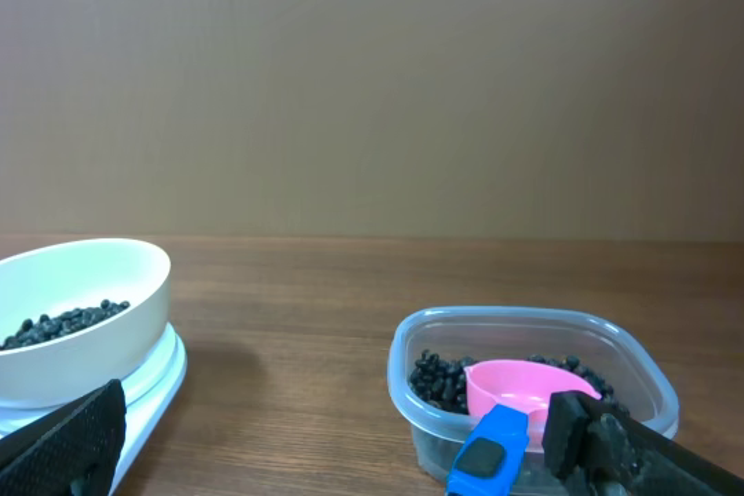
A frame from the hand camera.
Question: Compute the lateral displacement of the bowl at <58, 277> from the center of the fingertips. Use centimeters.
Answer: left by 25.5 cm

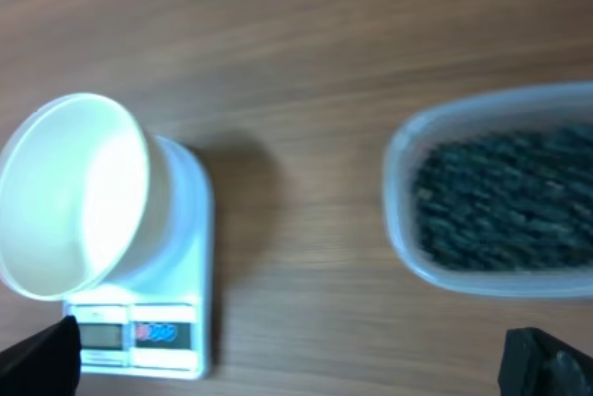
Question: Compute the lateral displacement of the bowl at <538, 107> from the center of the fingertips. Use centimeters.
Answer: right by 14.6 cm

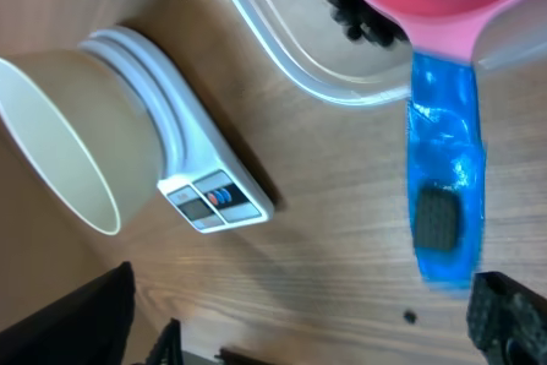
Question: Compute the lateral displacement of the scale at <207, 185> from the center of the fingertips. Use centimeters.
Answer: left by 9.5 cm

